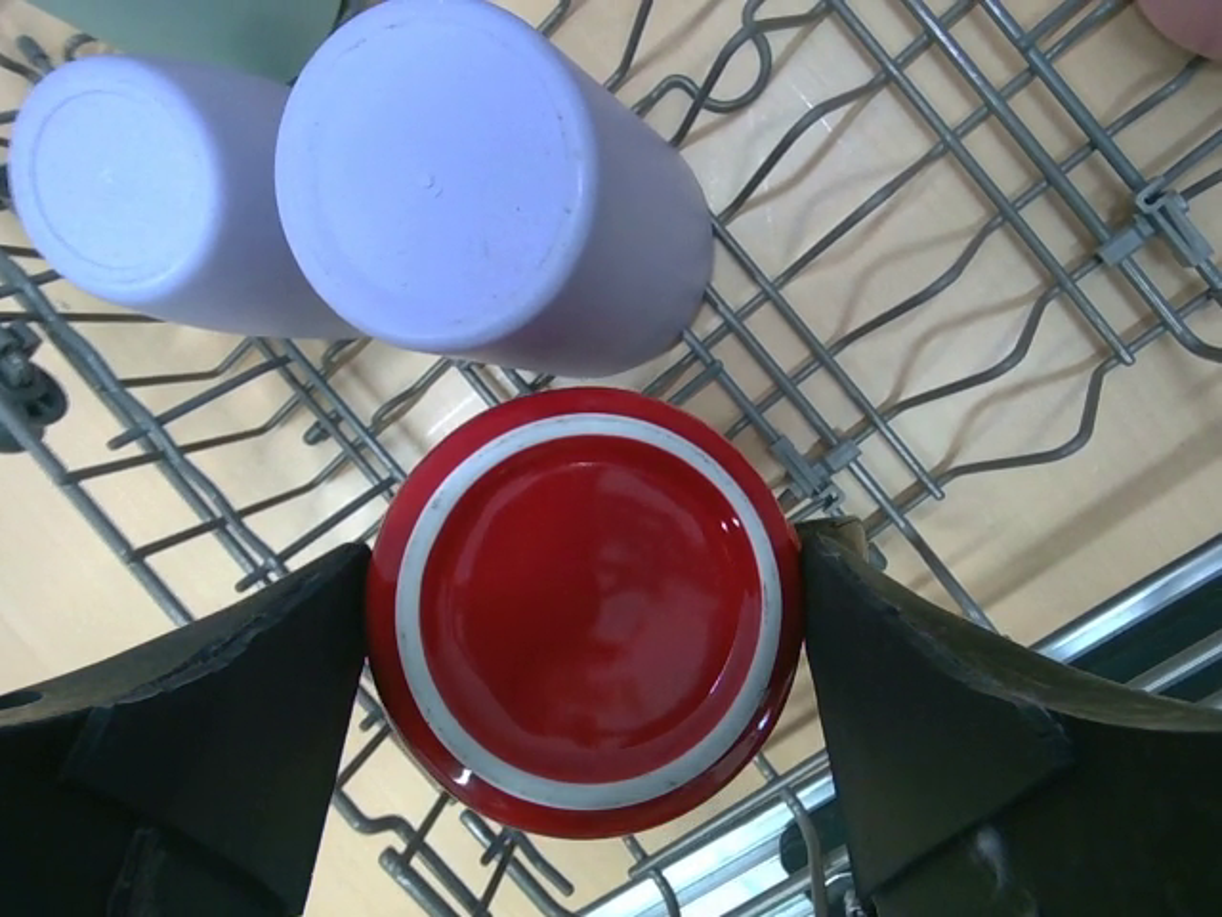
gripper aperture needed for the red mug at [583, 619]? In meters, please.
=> 0.077
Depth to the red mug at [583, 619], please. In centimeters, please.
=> 13.5
